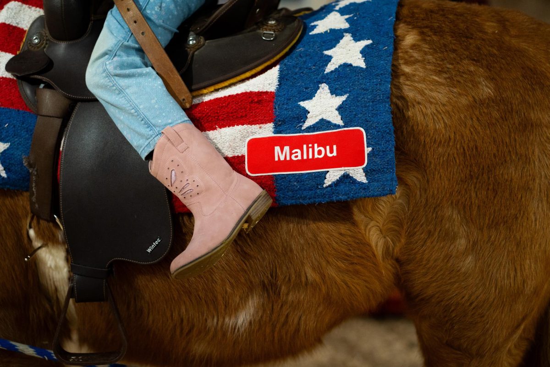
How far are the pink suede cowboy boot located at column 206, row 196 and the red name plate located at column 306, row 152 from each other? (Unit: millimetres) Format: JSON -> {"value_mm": 176}
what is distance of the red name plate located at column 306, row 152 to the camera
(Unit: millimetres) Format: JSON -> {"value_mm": 905}
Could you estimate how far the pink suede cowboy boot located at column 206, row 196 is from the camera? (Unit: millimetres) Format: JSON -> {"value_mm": 877}
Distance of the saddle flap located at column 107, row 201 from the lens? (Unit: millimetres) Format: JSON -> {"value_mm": 964}
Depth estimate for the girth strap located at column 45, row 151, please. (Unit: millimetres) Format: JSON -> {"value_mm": 961}
